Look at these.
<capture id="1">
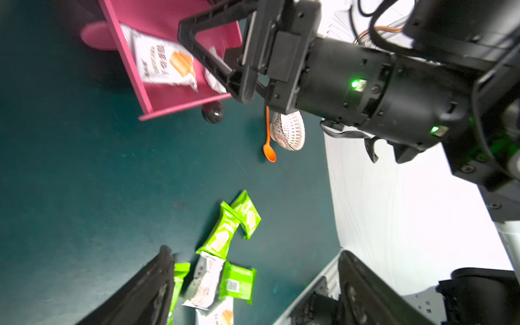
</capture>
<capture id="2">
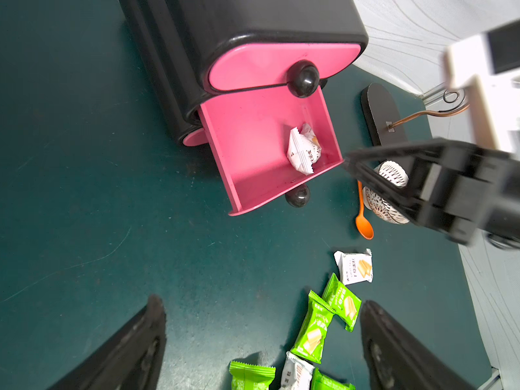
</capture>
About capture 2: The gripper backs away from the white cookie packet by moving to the left.
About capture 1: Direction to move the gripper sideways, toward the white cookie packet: left.
